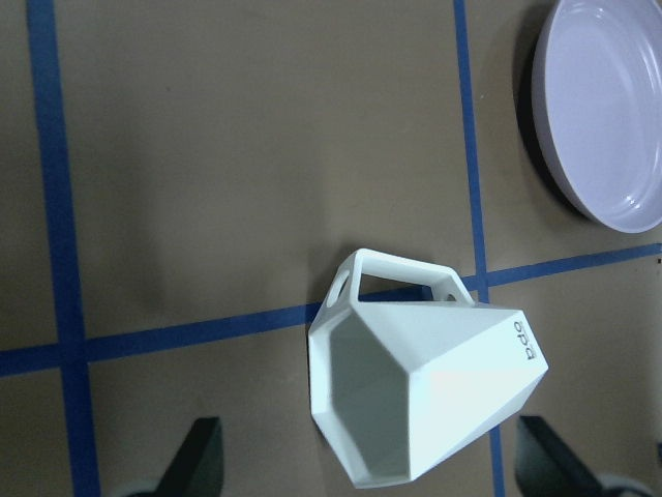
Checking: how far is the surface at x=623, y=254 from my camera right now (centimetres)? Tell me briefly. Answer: The camera is separated from the surface at x=623, y=254 by 40.0 centimetres.
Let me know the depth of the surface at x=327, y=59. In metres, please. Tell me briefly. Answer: Seen from the camera, the surface at x=327, y=59 lies at a depth of 0.260 metres.
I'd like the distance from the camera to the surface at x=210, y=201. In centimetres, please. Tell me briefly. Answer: The surface at x=210, y=201 lies at roughly 22.7 centimetres from the camera.
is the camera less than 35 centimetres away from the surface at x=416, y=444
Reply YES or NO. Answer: YES.
